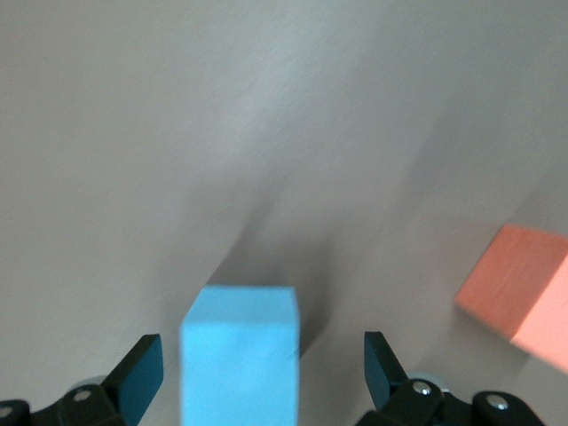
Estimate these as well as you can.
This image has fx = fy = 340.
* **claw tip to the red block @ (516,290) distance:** 14.5 cm
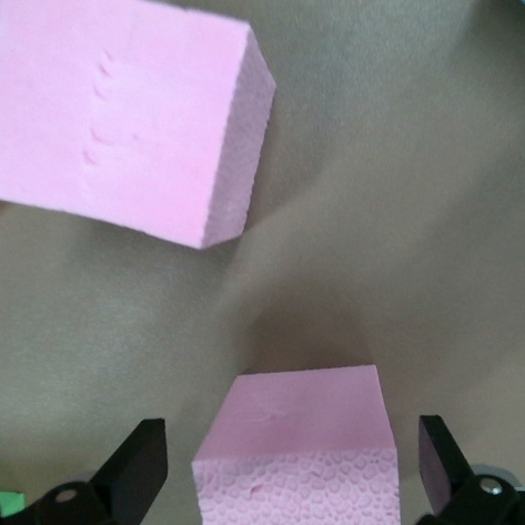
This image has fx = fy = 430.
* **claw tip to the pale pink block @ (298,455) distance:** 4.3 cm
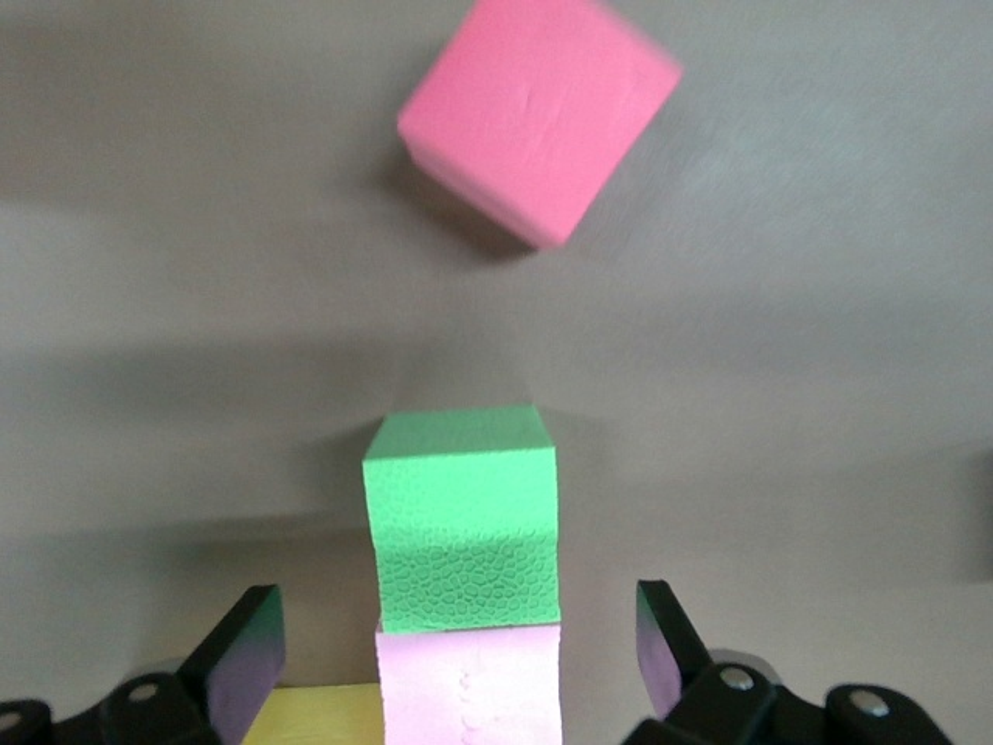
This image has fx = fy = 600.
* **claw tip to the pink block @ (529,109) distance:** 13.5 cm
